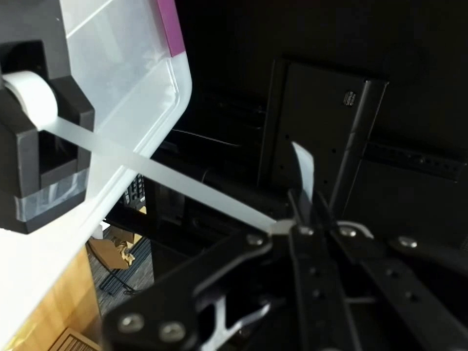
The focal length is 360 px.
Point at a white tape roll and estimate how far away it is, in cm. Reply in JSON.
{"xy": [30, 89], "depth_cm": 20.3}
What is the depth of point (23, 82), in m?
0.20
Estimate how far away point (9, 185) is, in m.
0.21
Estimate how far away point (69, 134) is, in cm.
20.9
